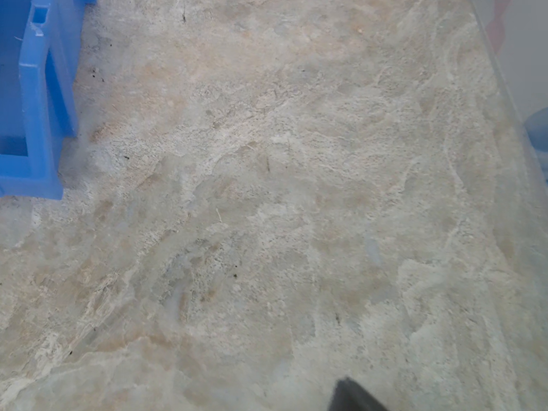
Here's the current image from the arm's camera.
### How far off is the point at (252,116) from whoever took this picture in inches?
12.9

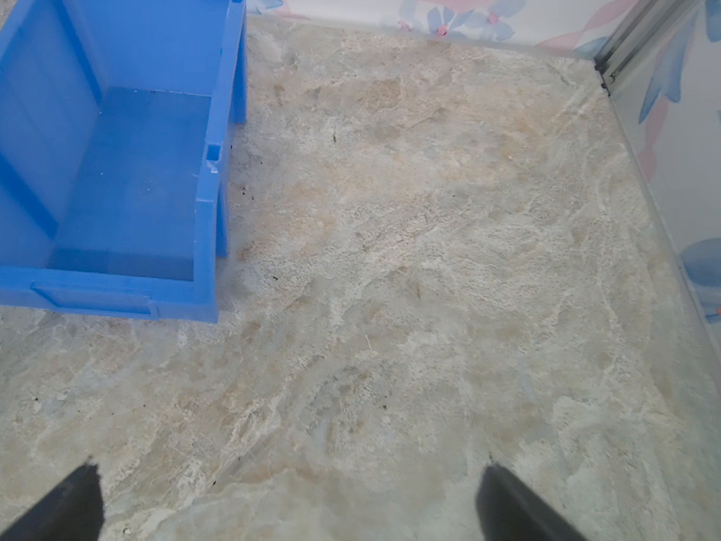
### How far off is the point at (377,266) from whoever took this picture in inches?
13.6

